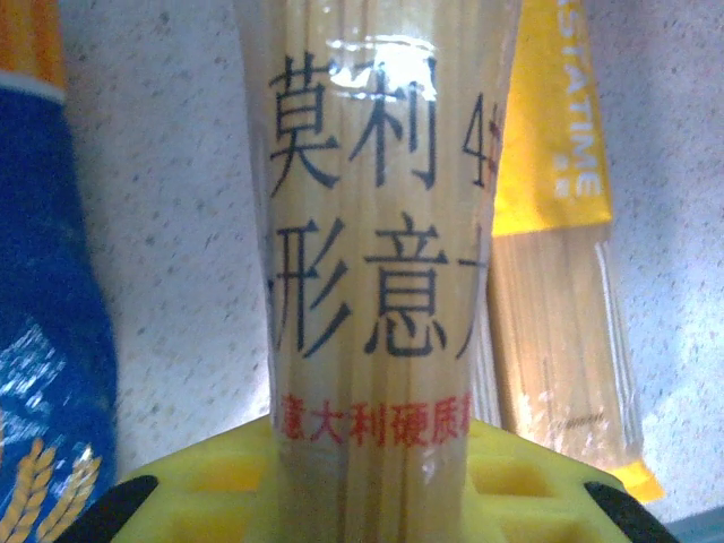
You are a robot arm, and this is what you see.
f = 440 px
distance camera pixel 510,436 0.076 m.
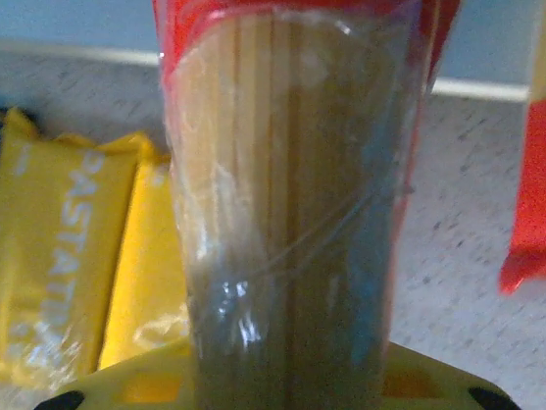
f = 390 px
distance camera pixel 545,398 0.214 m.
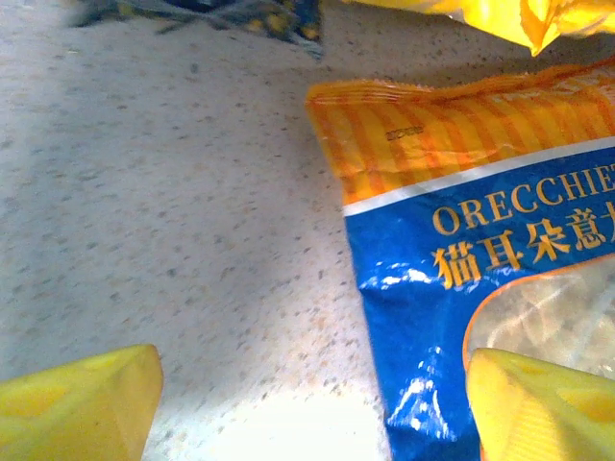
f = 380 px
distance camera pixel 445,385 0.159 m.
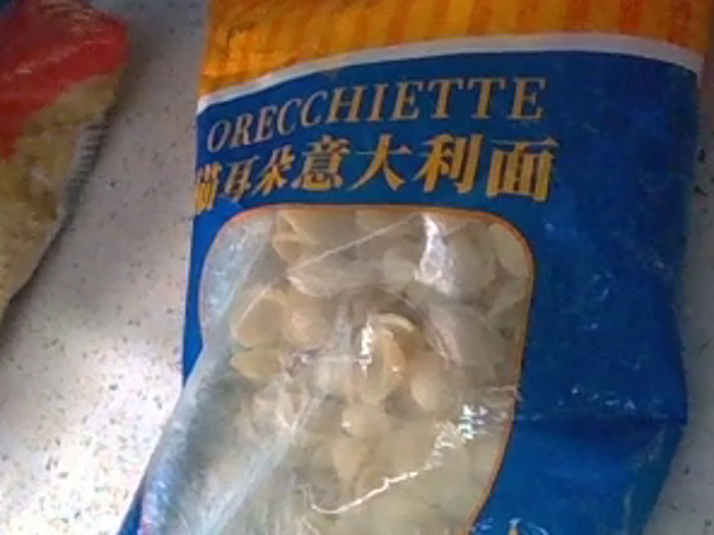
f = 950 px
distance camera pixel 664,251 0.238 m.
